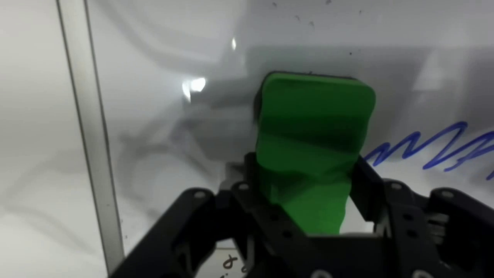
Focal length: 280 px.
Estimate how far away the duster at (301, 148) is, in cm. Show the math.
Actual size ≈ 5.4 cm
Edge pixels: (257, 136), (355, 163)
Size in pixels = sqrt((355 - 257)^2 + (163 - 136)^2) = 102 px
Distance from the camera = focal length * actual size / size in pixels = 280 * 5.4 / 102 = 14.8 cm
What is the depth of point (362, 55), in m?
0.15
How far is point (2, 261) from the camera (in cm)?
19.2
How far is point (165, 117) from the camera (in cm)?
15.6
